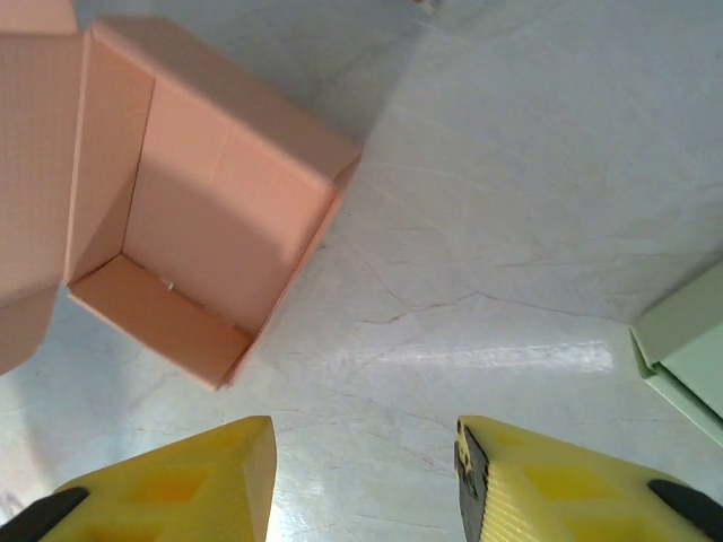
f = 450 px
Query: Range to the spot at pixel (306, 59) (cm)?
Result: About 21 cm.
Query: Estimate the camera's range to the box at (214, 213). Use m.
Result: About 0.24 m.
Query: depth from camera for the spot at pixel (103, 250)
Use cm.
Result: About 25 cm.
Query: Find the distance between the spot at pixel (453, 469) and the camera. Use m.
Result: About 0.25 m.
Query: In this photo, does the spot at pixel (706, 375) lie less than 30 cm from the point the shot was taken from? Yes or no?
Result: Yes.
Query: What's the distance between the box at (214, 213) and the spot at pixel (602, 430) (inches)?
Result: About 9 in.
